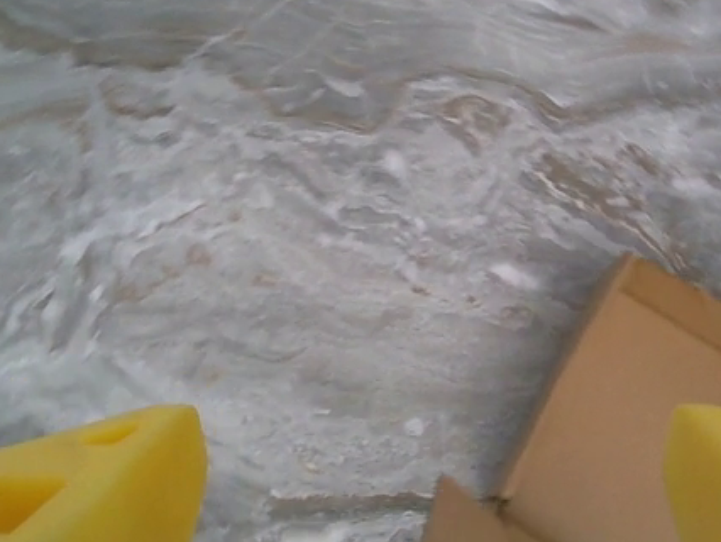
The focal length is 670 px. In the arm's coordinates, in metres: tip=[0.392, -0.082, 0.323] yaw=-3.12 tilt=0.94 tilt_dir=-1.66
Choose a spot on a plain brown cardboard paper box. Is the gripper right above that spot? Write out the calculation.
Plain brown cardboard paper box: pixel (579, 529)
Where the gripper would land: (357, 513)
Offset right in the picture ≈ 0.124 m
Offset up in the picture ≈ -0.008 m
Picture right, in the arm's axes = (cos(yaw), sin(yaw)) = (cos(-3.12), sin(-3.12)) = (-1.000, -0.022)
Picture up, in the arm's axes = (-sin(yaw), cos(yaw)) = (0.022, -1.000)
Move = offset right × picture right + offset up × picture up = 0.124 × (-1.000, -0.022) + (-0.008) × (0.022, -1.000) = (-0.124, 0.005) m
New position = tip + move = (0.392, -0.082) + (-0.124, 0.005) = (0.268, -0.077) m
Distance to move = √((-0.124)² + 0.005²) = 0.124 m
Lined up (within 0.02 m)? 0.124 ≥ 0.02, so no
